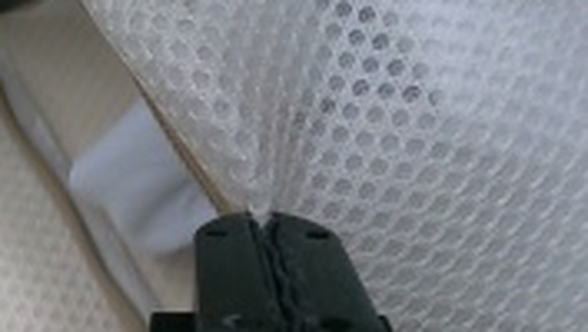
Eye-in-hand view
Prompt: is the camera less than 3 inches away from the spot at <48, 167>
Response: no

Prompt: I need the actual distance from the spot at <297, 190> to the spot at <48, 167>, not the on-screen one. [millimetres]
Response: The vector from the spot at <297, 190> to the spot at <48, 167> has a length of 75 millimetres.

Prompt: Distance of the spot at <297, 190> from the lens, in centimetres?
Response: Seen from the camera, the spot at <297, 190> lies at a depth of 12.7 centimetres.

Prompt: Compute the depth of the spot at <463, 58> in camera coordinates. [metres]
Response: The distance from the camera to the spot at <463, 58> is 0.154 metres.

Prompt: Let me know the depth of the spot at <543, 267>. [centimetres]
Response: From the viewpoint of this photo, the spot at <543, 267> is 14.3 centimetres away.

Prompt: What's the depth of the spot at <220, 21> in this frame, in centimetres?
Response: Seen from the camera, the spot at <220, 21> lies at a depth of 11.0 centimetres.

